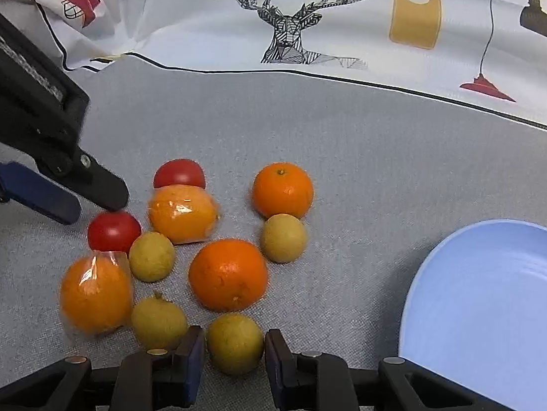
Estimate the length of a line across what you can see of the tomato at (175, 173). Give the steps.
Physical size ~ 3.1 cm
Edge pixels: (156, 173), (203, 173)
Size in pixels = 203 - 156 = 47 px
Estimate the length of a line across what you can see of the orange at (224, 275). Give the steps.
Physical size ~ 3.9 cm
Edge pixels: (188, 275), (267, 275)
Size in pixels = 267 - 188 = 79 px
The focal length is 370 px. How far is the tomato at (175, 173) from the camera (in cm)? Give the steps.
Distance from the camera = focal length * physical size / size in pixels = 370 * 3.1 / 47 = 24.4 cm
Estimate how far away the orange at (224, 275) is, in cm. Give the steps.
Distance from the camera = focal length * physical size / size in pixels = 370 * 3.9 / 79 = 18.3 cm
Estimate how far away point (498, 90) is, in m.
0.346
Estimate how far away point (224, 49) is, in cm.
41.4
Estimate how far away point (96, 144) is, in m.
0.297
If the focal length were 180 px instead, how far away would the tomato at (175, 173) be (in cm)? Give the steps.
Distance from the camera = focal length * physical size / size in pixels = 180 * 3.1 / 47 = 11.9 cm
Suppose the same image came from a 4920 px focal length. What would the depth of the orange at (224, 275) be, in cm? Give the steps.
Distance from the camera = focal length * physical size / size in pixels = 4920 * 3.9 / 79 = 242.9 cm
